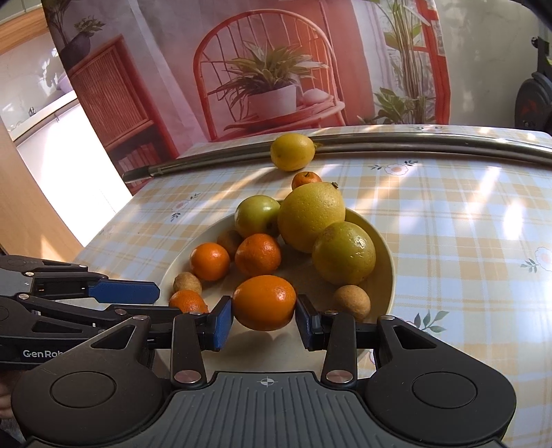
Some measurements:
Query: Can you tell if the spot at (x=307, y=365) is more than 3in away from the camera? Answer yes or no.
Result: Yes.
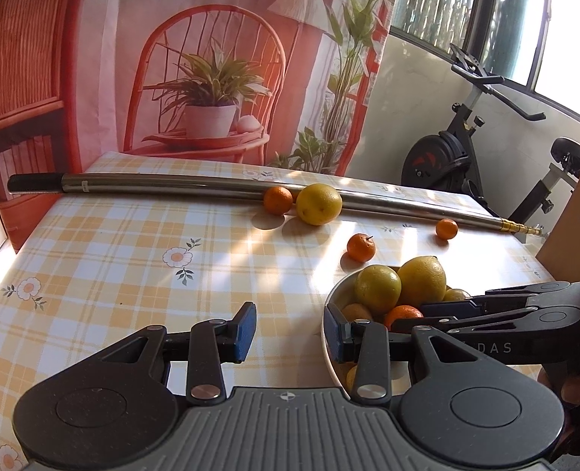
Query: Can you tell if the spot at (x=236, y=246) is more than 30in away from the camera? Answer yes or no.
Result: No.
